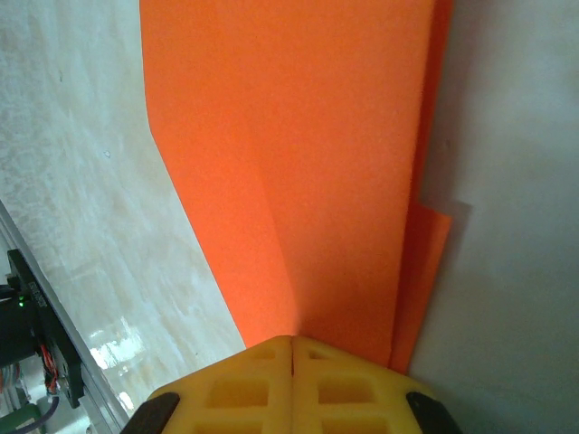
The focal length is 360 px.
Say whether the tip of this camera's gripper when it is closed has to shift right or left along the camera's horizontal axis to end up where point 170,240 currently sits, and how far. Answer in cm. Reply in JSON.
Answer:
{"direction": "left", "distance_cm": 4.5}

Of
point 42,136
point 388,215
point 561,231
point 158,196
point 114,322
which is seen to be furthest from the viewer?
point 42,136

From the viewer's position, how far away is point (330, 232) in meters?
0.080

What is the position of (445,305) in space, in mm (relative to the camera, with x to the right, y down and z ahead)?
(28, 15, 63)

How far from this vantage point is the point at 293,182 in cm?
8.4

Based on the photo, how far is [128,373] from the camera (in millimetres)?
209

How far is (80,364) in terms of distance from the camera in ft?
0.999

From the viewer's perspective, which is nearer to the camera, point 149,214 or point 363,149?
point 363,149

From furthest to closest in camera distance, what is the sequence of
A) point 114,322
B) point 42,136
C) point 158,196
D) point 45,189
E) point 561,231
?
1. point 45,189
2. point 42,136
3. point 114,322
4. point 158,196
5. point 561,231

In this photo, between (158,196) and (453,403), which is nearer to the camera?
(453,403)

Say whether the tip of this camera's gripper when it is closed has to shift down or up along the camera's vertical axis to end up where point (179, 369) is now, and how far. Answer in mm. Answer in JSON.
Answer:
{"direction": "down", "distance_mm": 29}

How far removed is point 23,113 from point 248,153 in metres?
0.241

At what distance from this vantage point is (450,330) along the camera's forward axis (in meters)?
0.063

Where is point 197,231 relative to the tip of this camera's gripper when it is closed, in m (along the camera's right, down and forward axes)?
(-0.031, -0.032, 0.023)

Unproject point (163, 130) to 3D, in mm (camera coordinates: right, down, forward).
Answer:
(-42, -30, 117)

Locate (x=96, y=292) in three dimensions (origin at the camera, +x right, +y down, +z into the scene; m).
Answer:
(-0.119, 0.044, 0.217)

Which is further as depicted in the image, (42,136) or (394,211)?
(42,136)

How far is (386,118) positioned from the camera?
6.4 cm

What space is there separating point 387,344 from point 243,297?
46mm

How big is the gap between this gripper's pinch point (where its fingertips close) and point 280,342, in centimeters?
1.1

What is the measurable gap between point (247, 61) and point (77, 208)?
0.550 ft

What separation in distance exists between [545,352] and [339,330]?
0.042 m

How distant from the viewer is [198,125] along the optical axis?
10.4cm

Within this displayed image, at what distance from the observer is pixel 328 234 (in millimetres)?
80

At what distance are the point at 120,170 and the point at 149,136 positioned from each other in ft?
0.111

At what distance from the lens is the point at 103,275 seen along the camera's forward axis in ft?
0.651
